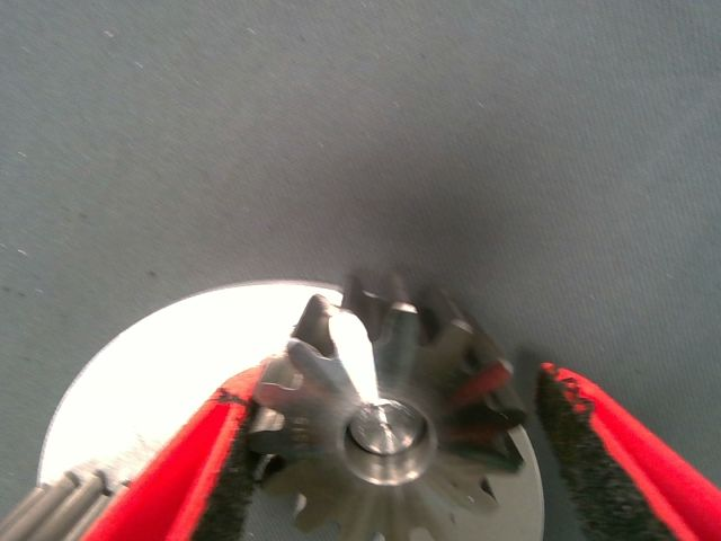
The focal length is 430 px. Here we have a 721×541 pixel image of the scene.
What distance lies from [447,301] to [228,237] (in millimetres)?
56

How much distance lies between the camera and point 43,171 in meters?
0.104

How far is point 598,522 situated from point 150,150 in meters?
0.119

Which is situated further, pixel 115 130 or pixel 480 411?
pixel 115 130

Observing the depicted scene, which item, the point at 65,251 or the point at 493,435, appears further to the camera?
the point at 65,251

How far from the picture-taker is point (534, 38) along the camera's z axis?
98mm

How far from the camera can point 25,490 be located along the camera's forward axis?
12.4cm

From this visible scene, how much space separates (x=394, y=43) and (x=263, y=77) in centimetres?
3.1

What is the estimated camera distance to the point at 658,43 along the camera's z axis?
98mm

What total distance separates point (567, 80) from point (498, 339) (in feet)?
0.213

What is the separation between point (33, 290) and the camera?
0.111 meters

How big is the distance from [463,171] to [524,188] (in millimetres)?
16

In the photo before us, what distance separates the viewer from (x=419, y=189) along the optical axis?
0.105m

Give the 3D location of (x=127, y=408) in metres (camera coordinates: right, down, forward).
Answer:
(-0.063, 0.038, 0.112)

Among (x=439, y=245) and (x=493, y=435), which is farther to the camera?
(x=439, y=245)

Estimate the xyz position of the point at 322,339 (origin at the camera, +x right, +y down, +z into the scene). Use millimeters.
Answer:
(-8, 14, 79)

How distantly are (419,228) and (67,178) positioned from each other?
87 mm

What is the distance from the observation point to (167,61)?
9.9 centimetres

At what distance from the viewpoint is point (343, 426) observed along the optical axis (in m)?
0.077

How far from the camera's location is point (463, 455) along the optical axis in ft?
0.253

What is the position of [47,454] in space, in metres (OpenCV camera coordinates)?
(-0.086, 0.051, 0.116)
